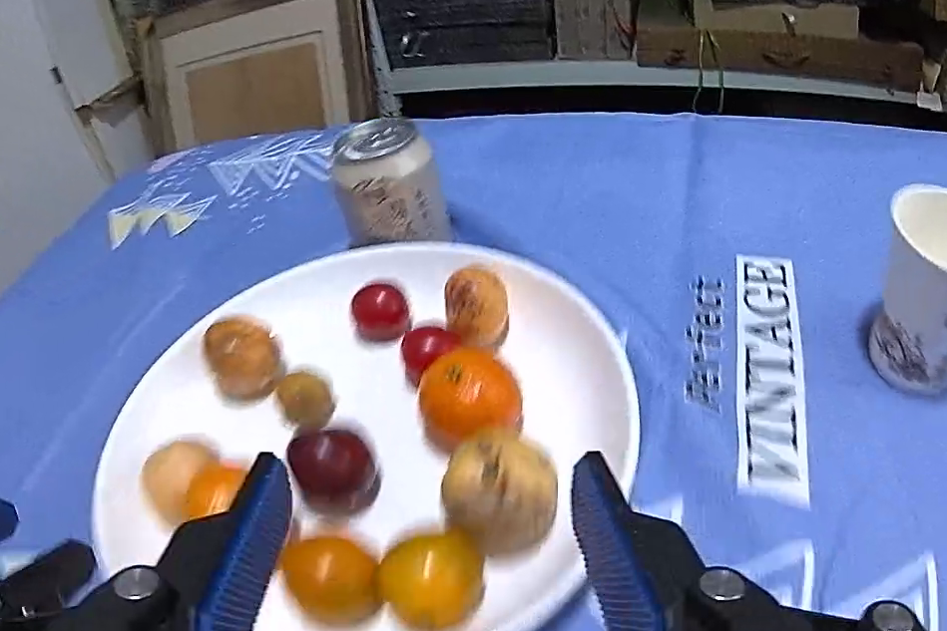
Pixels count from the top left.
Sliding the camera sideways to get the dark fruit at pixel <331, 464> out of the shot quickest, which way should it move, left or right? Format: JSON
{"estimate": "right"}
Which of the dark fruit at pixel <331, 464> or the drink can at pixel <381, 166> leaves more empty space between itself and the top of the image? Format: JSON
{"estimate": "the dark fruit"}
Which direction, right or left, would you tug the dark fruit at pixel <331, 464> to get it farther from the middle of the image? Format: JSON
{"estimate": "left"}
